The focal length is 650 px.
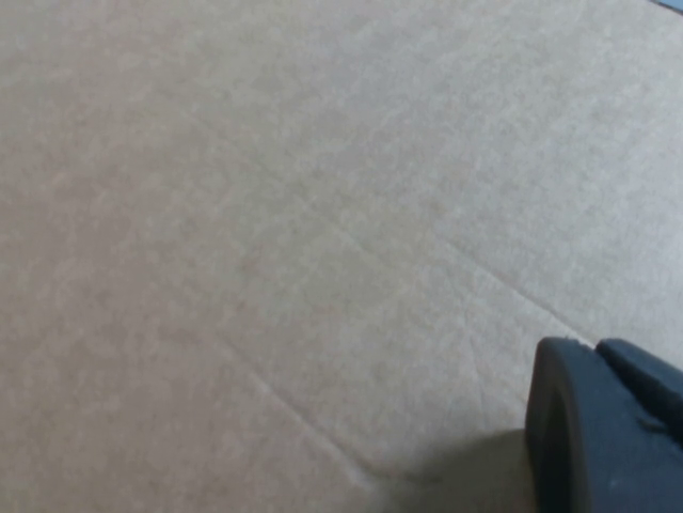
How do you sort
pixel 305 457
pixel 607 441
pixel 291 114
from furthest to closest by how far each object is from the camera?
pixel 291 114 → pixel 305 457 → pixel 607 441

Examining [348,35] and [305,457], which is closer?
[305,457]

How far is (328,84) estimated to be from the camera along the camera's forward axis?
203mm

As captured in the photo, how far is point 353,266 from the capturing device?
158 mm

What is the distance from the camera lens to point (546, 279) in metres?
0.157

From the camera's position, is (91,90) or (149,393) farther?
(91,90)

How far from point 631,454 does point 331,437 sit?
0.066 meters

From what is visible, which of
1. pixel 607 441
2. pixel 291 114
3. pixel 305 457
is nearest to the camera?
pixel 607 441

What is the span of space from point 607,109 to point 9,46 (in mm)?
192

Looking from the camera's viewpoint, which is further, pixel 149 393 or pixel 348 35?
pixel 348 35

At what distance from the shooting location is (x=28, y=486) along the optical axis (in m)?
0.124

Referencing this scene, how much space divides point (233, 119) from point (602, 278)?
11.1 centimetres

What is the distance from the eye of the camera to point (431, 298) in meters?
0.153

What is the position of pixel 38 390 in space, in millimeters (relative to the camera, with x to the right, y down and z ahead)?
(-64, 27, 136)

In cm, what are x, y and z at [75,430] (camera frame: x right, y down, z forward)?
(-5.4, 3.4, 13.1)

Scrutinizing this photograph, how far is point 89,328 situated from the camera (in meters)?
0.146

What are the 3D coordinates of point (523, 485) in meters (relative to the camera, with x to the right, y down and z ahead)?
(0.035, 0.043, 0.127)

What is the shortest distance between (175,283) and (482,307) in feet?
0.238

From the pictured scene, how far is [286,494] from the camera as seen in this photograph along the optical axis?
12.5cm

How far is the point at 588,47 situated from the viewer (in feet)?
0.723

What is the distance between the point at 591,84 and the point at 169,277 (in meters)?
0.143

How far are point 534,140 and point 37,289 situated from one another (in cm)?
13.8

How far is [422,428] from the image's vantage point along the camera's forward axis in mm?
134
